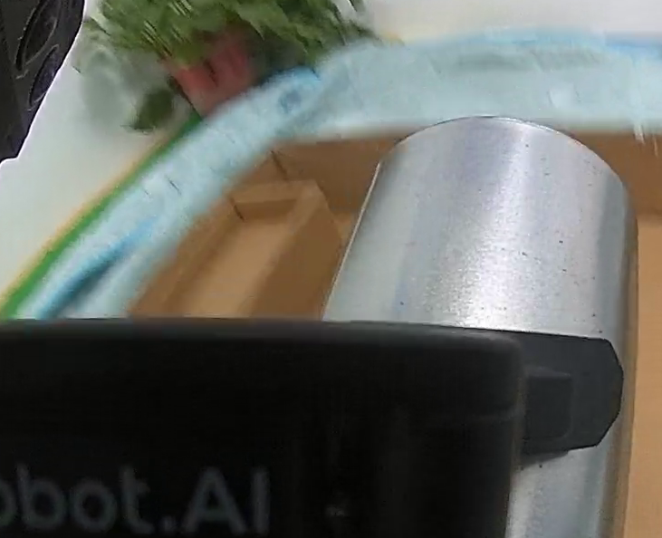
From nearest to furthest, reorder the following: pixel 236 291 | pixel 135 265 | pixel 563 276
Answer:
pixel 563 276 < pixel 236 291 < pixel 135 265

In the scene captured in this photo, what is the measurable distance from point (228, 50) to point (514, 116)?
50.1cm

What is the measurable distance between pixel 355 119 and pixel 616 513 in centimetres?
68.6

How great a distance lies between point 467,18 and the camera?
88.0 cm

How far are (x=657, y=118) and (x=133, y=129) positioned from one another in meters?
0.797

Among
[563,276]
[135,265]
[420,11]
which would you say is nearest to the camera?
[563,276]

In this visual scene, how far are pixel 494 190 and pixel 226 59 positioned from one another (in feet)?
2.820

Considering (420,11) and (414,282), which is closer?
(414,282)

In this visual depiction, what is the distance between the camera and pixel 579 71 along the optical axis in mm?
677

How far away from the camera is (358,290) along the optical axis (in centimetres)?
12.3

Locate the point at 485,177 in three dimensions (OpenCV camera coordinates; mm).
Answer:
(35, -23, 129)

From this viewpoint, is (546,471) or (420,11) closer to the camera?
(546,471)

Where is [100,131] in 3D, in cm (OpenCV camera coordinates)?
(-38.9, -25.3, 87.6)

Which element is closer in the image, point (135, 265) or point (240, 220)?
point (240, 220)

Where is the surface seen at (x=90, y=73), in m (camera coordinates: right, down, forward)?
(-0.406, -0.354, 0.847)

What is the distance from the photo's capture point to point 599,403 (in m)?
0.093

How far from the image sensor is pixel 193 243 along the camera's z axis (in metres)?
0.390

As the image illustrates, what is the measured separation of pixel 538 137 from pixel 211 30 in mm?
801

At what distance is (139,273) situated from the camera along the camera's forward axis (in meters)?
0.514

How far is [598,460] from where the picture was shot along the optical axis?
0.093 m

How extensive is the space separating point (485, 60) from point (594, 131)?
18.24 inches

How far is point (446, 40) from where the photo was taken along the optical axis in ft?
2.970

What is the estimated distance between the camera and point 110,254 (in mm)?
559
